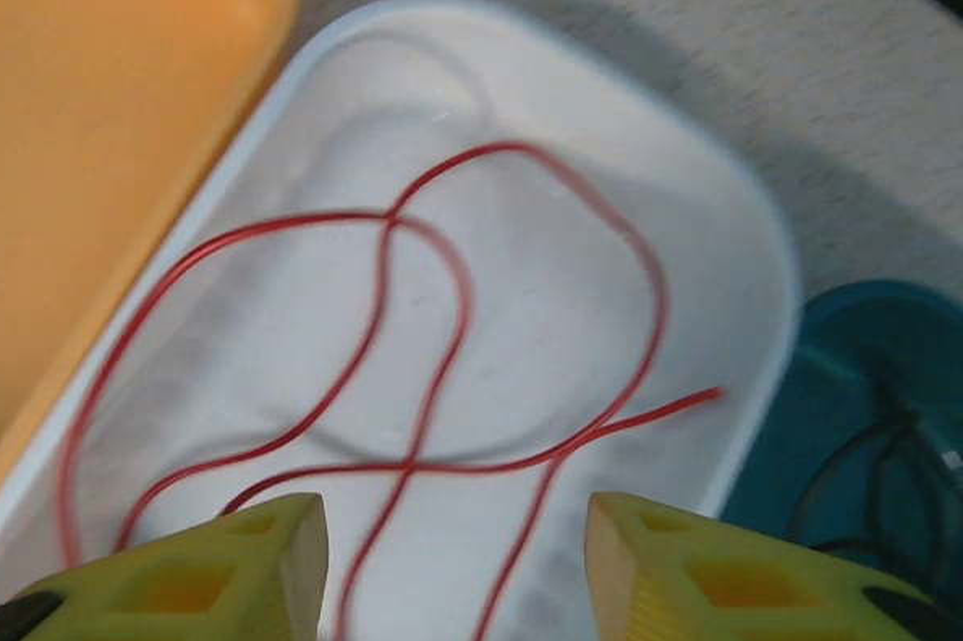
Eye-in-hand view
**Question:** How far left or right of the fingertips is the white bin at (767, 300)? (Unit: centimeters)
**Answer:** Right 9.4 cm.

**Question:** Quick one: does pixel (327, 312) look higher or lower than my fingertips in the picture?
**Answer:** Higher.

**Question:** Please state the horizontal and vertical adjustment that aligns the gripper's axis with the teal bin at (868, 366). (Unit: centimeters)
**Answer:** Right 16.3 cm, then down 6.3 cm.

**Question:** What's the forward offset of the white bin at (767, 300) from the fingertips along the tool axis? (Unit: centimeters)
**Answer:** About 9.9 cm.

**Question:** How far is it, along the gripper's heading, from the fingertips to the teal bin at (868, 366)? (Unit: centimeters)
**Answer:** About 14.0 cm.

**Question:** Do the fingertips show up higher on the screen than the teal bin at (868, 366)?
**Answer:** No.

